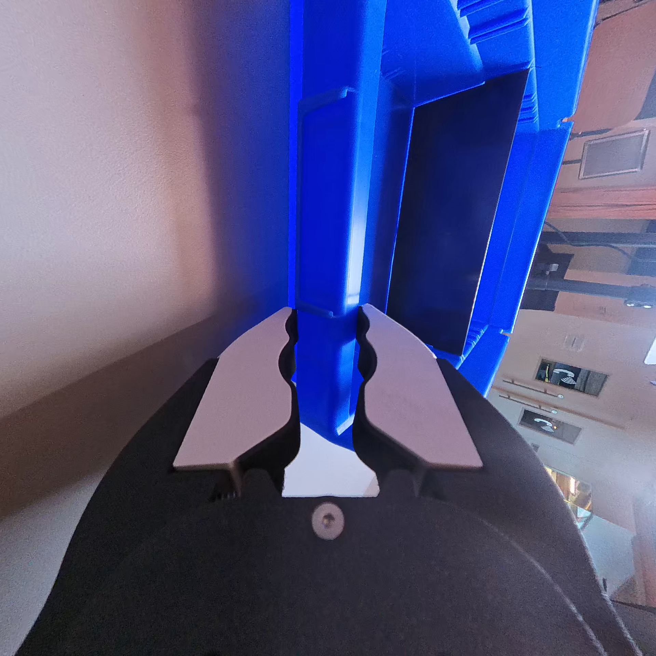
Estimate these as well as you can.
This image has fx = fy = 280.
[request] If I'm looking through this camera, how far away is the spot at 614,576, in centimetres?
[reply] Approx. 402.8 cm.
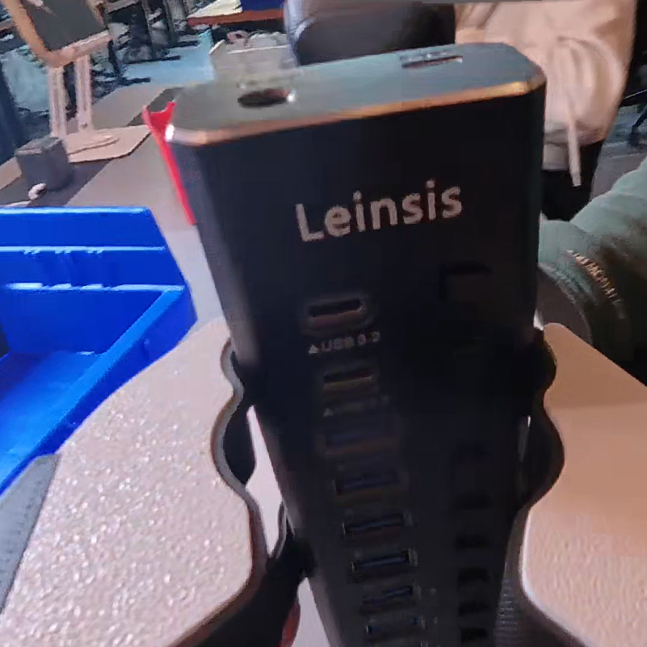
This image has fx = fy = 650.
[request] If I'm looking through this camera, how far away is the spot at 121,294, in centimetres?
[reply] Approx. 44.8 cm.
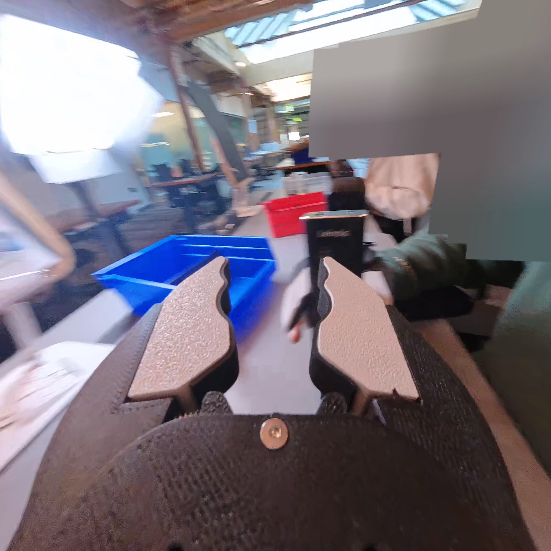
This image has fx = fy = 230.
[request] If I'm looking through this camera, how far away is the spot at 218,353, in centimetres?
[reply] Approx. 7.2 cm.
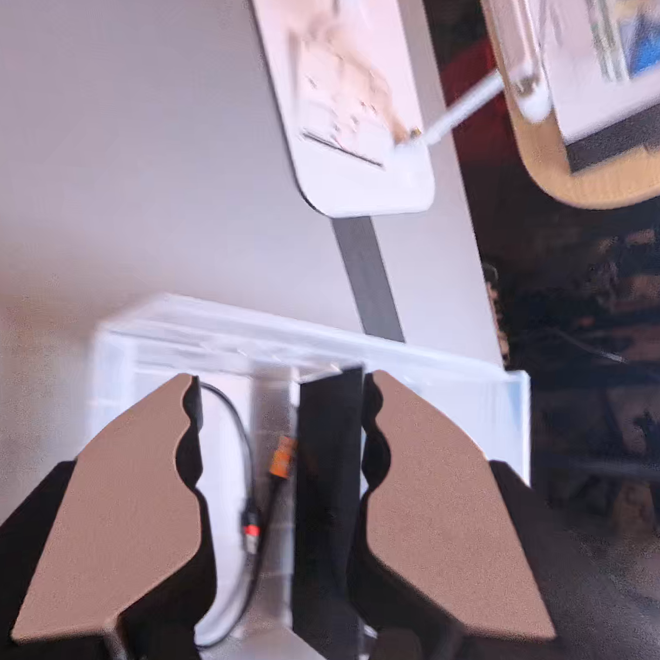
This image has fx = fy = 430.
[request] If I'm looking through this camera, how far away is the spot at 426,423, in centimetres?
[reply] Approx. 10.4 cm.
